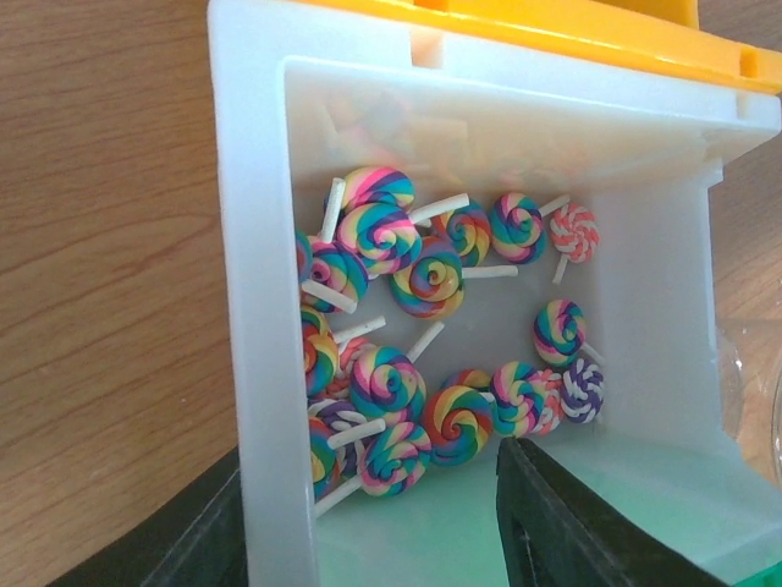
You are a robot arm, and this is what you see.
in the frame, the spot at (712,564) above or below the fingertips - Below.
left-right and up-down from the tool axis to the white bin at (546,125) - 3.6 centimetres to the right, then 6.1 centimetres up.
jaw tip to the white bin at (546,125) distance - 8.3 centimetres.
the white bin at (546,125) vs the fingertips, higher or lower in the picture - Higher.
